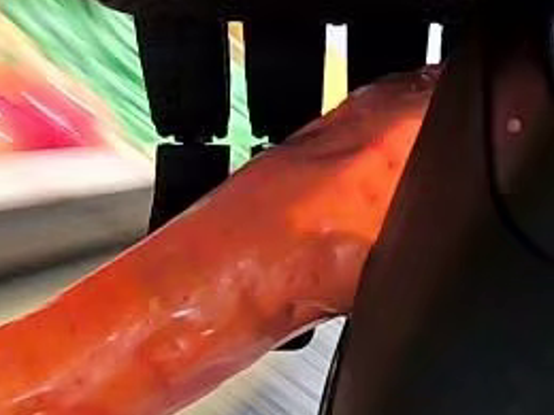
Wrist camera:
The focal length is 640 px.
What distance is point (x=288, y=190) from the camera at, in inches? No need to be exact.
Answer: It's 4 in away.
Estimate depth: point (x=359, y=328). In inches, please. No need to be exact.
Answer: That's 3 in.
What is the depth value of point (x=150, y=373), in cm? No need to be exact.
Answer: 10 cm, roughly.
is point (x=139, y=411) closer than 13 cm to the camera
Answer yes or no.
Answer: Yes.
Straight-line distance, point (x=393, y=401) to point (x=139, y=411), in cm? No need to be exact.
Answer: It comes to 5 cm.
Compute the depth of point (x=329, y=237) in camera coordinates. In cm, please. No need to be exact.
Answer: Its depth is about 10 cm.
